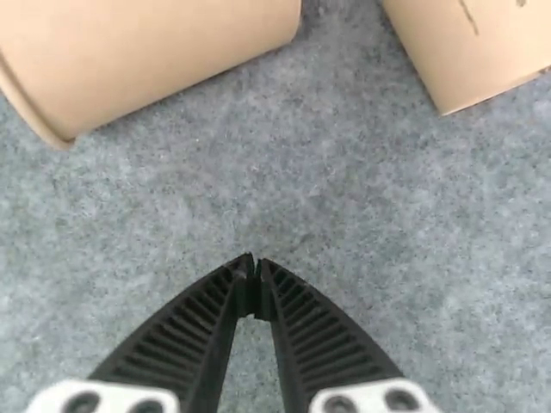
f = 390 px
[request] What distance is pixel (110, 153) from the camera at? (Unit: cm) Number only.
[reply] 15.0
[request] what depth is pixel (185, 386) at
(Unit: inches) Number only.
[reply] 3.1
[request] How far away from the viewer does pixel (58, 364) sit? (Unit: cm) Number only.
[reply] 13.7
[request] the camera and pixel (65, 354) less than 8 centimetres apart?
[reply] nope
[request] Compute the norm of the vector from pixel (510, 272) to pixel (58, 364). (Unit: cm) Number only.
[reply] 17.0
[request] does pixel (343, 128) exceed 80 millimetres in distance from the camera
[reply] yep
